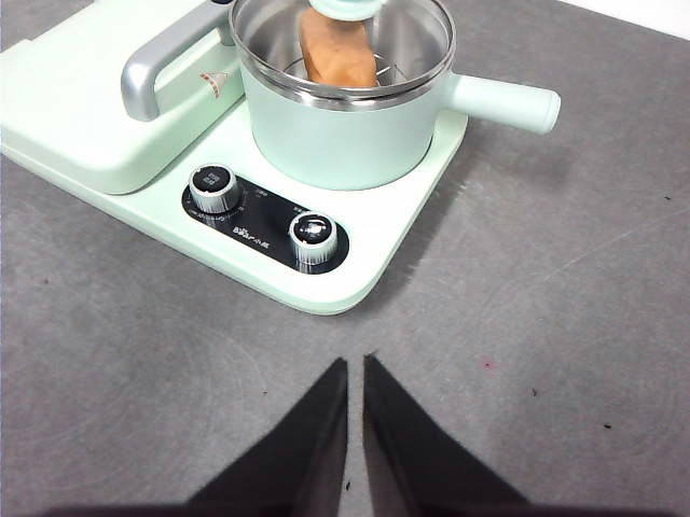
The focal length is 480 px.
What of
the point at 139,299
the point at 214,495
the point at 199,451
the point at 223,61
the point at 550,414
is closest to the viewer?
the point at 214,495

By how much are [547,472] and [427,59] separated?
0.31m

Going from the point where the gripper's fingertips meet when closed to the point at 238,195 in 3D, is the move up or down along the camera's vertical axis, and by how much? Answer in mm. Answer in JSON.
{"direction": "up", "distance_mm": 75}

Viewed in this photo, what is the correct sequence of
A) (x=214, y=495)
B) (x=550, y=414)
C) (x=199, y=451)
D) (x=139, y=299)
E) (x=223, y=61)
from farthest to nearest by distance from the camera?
(x=223, y=61) → (x=139, y=299) → (x=550, y=414) → (x=199, y=451) → (x=214, y=495)

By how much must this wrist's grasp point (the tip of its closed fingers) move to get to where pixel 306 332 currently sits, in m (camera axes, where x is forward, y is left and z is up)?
(0.247, 0.037, -0.028)

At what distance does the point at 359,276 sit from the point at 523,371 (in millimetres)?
144

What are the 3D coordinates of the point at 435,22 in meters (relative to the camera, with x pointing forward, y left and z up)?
(0.364, -0.061, 0.175)

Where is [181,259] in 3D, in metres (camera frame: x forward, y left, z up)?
(0.400, 0.141, -0.002)

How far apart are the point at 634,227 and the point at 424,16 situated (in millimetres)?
264

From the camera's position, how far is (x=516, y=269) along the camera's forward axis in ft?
1.35

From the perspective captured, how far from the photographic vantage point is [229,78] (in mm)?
403

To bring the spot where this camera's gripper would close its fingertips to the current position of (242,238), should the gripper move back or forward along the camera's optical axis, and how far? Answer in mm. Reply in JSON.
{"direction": "forward", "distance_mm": 222}

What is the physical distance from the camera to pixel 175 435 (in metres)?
0.33

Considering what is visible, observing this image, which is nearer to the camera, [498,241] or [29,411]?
[29,411]

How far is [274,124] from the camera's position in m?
0.35

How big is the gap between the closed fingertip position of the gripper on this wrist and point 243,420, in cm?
23.8

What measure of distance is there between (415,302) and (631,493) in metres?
0.19

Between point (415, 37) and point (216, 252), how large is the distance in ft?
0.74

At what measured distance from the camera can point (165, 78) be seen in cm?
36.4

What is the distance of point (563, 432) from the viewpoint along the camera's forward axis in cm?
34.0

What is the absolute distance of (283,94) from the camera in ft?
1.05

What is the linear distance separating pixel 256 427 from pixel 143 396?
0.08 metres

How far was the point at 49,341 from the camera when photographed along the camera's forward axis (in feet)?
1.17

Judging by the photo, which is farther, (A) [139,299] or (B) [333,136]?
(A) [139,299]

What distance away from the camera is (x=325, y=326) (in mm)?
374

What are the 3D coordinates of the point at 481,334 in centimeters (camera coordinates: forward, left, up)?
(37.8, -9.9, -6.1)
